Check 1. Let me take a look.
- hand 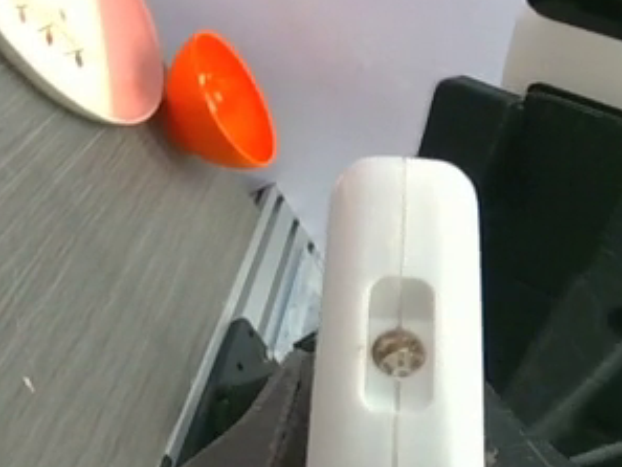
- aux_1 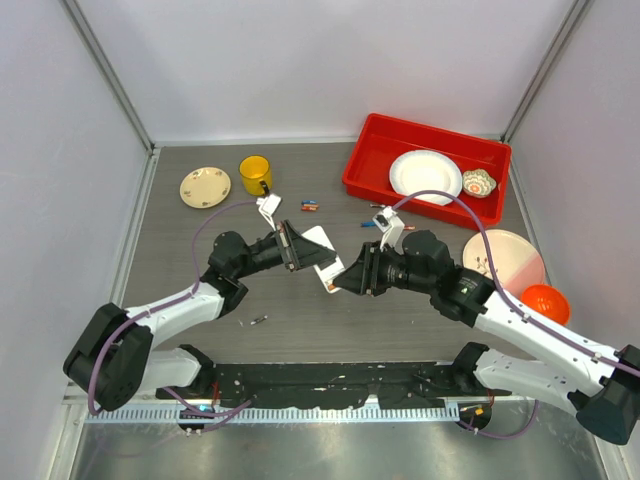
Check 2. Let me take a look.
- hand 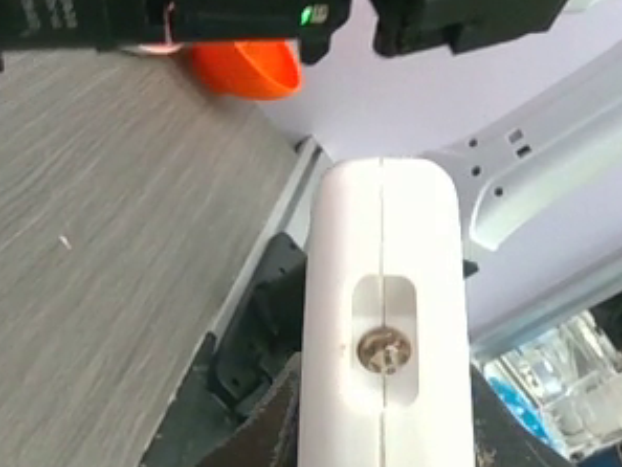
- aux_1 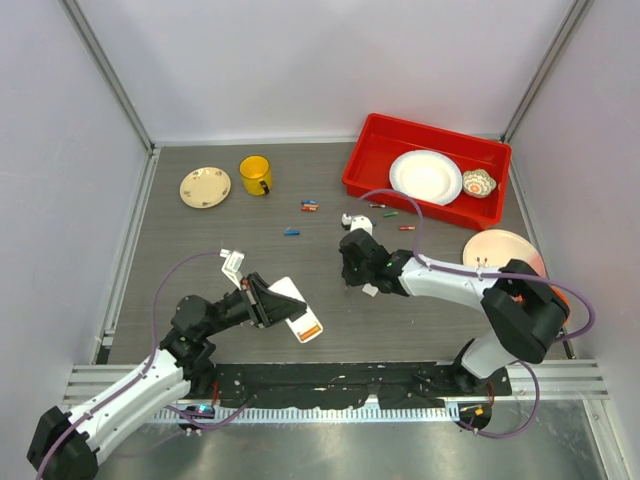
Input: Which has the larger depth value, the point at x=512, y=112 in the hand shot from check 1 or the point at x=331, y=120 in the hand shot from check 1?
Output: The point at x=331, y=120 in the hand shot from check 1.
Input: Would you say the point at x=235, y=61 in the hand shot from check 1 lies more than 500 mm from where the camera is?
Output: Yes.
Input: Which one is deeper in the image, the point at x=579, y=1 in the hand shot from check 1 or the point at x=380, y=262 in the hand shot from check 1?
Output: The point at x=579, y=1 in the hand shot from check 1.
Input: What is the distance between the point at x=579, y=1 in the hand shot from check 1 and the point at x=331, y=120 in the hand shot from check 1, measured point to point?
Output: 568 mm.
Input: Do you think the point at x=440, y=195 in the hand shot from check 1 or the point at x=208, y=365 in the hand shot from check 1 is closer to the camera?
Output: The point at x=440, y=195 in the hand shot from check 1.
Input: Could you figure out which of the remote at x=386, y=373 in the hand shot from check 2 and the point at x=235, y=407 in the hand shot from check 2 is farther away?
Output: The point at x=235, y=407 in the hand shot from check 2.
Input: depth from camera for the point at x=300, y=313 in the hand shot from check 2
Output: 540 mm.
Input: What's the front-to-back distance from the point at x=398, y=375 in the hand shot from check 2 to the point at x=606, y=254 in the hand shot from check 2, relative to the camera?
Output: 753 mm.
